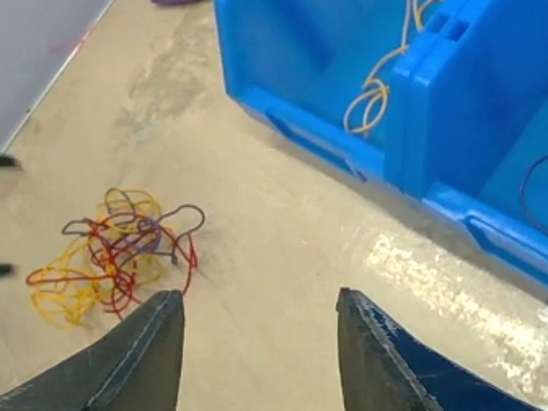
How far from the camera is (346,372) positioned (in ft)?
0.44

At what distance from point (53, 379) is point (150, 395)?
0.079 ft

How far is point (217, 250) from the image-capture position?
455 millimetres

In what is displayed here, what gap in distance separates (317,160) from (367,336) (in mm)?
341

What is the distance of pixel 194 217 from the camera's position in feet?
1.56

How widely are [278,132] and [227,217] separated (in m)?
0.07

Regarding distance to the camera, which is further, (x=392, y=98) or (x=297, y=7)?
(x=297, y=7)

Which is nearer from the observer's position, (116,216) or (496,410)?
(496,410)

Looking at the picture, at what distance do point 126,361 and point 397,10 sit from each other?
0.41 metres

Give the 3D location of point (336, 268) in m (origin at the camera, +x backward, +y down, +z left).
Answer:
(-0.405, 0.040, -0.039)

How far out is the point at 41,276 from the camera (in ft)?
1.74

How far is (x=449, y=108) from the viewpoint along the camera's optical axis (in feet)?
1.03

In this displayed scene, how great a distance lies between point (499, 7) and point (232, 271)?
237mm

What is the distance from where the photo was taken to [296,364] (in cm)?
39.1

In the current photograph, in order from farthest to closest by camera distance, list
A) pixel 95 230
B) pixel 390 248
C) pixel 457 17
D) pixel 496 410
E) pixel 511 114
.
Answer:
1. pixel 95 230
2. pixel 390 248
3. pixel 511 114
4. pixel 457 17
5. pixel 496 410

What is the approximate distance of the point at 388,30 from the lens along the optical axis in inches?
18.02

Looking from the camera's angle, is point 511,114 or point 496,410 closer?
point 496,410

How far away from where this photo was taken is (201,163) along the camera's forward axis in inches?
19.54

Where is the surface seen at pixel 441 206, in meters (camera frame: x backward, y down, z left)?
(-0.330, 0.001, -0.085)

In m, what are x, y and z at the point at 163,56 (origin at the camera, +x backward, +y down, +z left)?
(-0.571, -0.132, 0.098)

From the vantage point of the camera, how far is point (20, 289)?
537 mm

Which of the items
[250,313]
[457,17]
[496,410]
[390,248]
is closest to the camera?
[496,410]

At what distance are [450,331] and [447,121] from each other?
0.12 metres
